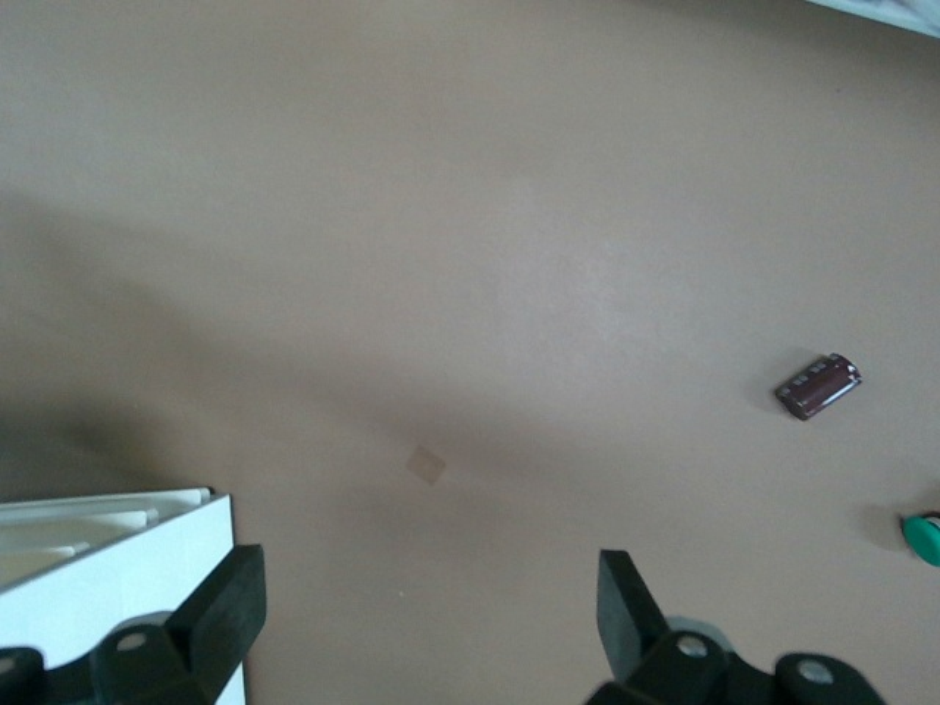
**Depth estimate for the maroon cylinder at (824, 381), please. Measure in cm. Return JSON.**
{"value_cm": 43.0}

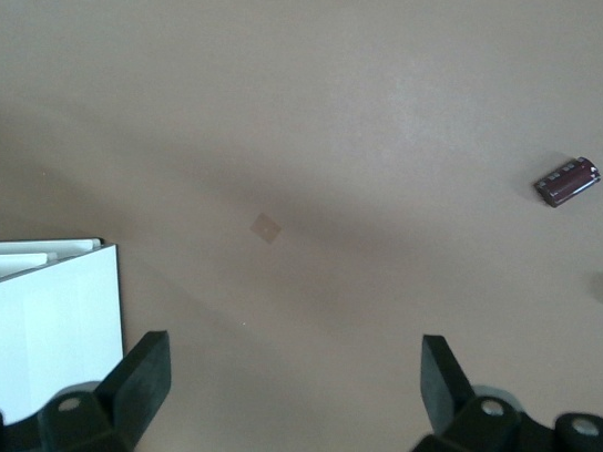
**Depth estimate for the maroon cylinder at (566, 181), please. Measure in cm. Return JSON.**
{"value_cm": 42.3}

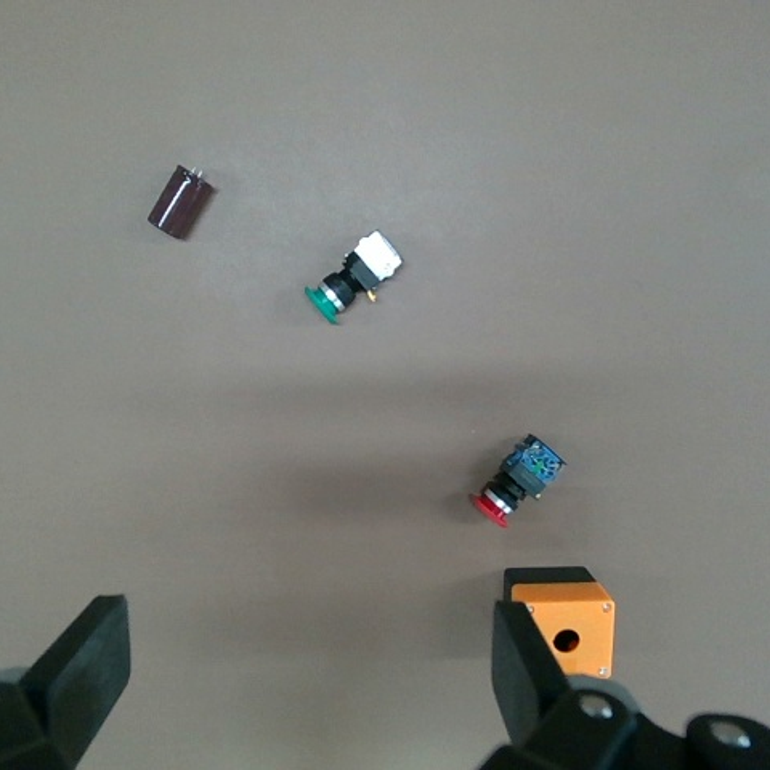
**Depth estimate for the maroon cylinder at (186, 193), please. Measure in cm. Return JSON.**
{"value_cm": 48.8}

